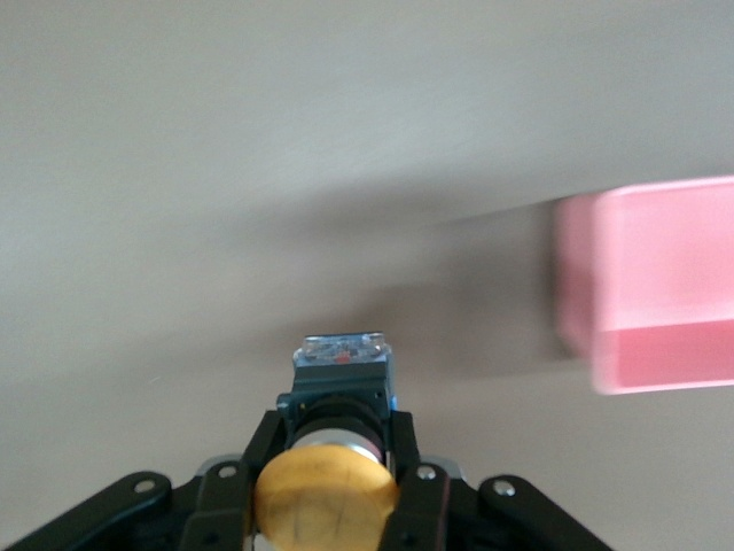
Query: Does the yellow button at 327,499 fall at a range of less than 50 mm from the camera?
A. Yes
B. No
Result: B
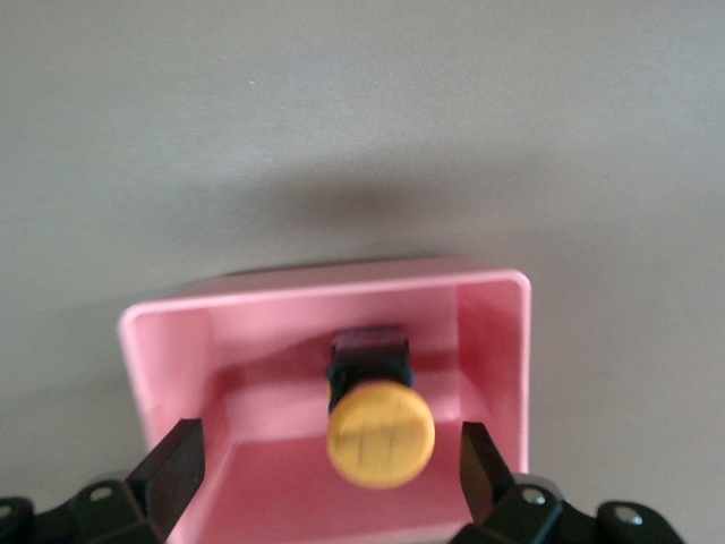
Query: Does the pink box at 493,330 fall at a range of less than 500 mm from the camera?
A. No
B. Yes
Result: B
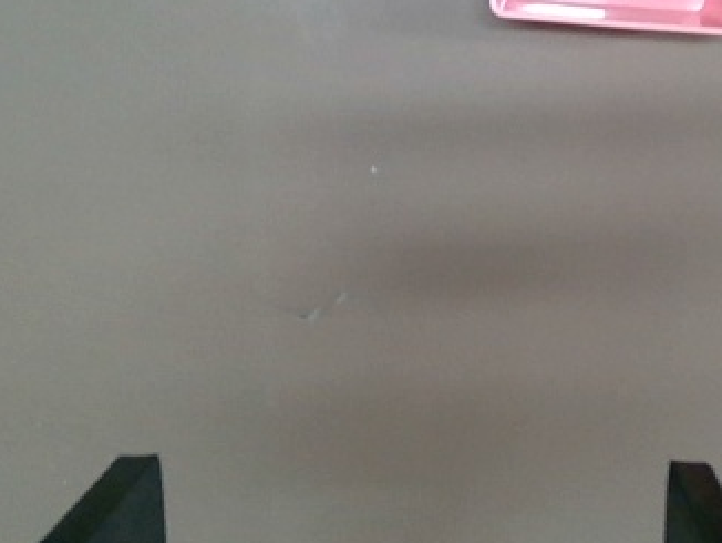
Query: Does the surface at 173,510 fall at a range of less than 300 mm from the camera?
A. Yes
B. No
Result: B
